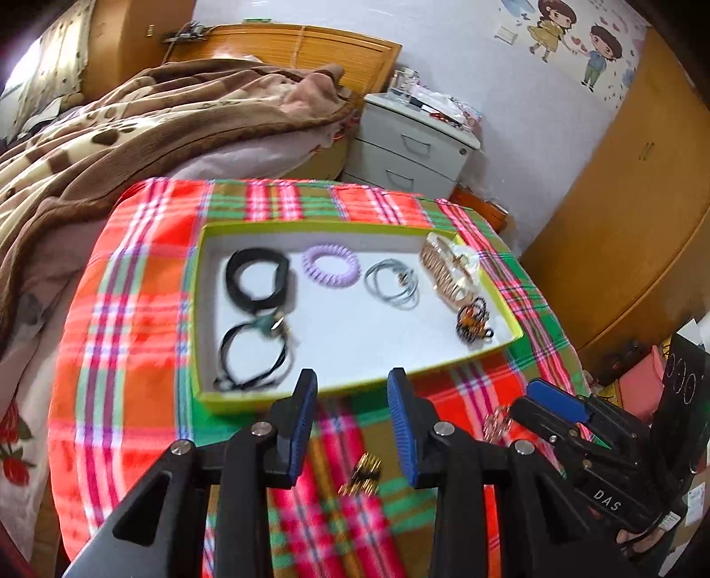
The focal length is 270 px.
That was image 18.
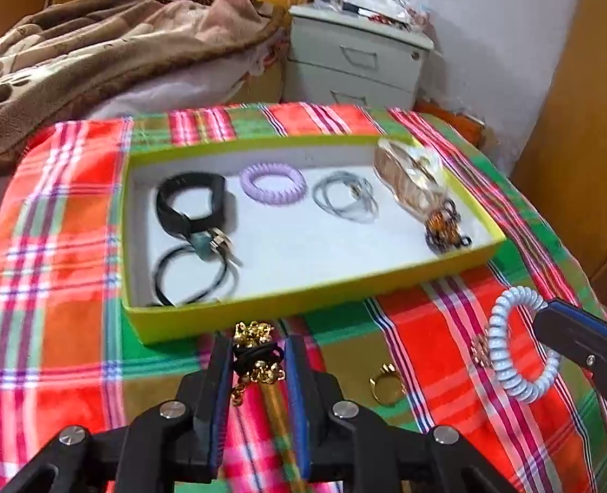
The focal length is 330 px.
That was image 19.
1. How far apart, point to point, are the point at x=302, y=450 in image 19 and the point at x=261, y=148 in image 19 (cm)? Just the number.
24.7
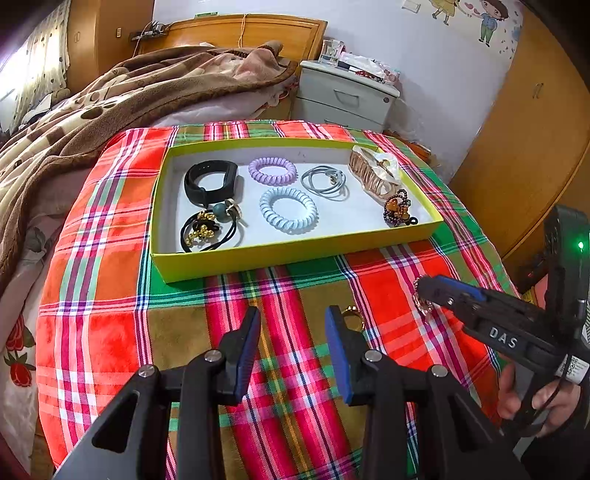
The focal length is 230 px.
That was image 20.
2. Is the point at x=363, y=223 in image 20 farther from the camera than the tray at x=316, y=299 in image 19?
Yep.
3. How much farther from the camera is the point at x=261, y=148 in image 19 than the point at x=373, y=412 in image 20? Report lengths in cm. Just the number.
22.5
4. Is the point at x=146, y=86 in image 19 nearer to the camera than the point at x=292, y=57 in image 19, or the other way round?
point at x=146, y=86 in image 19
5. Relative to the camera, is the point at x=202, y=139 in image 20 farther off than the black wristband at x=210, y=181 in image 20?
Yep.
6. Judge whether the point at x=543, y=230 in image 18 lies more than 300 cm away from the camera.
Nope.
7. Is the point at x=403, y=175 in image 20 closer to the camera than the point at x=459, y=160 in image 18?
Yep.
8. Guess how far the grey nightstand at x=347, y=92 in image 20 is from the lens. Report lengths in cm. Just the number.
70.2
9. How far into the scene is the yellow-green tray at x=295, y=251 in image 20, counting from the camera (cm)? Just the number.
16.4
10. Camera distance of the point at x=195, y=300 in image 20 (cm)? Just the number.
14.5
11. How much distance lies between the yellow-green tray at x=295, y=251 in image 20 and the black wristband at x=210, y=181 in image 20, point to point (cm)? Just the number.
13.0
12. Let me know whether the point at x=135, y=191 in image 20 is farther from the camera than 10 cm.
Yep.
